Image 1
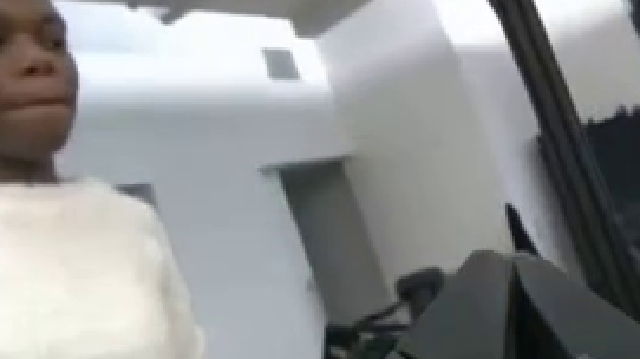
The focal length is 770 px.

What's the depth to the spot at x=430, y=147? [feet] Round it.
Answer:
14 feet.
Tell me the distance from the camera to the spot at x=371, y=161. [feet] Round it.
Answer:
15 feet.
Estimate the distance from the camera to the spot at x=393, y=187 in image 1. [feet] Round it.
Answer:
14 feet.
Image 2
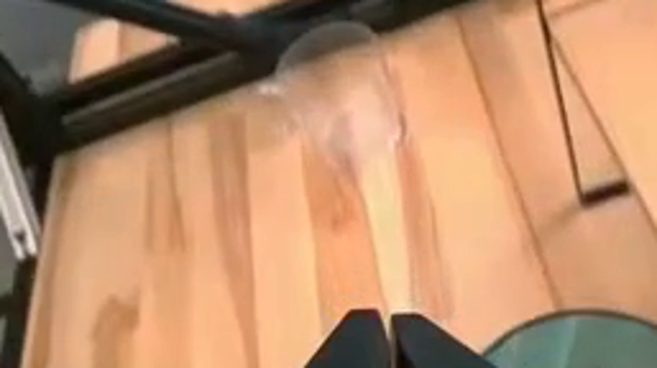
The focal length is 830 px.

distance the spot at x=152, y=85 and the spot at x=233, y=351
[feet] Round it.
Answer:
1 foot.
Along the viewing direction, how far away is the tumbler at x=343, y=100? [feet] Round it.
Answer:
2 feet.
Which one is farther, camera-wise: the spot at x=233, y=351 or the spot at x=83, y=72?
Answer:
The spot at x=83, y=72.
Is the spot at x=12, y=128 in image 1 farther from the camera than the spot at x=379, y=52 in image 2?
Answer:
Yes.
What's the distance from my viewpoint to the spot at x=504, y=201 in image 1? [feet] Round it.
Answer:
13 feet.
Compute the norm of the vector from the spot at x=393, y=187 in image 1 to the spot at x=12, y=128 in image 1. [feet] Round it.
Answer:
12 feet.
